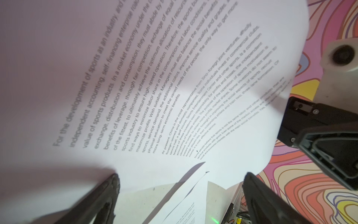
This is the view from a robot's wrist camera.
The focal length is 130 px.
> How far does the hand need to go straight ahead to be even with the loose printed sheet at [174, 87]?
Around 4.9cm.
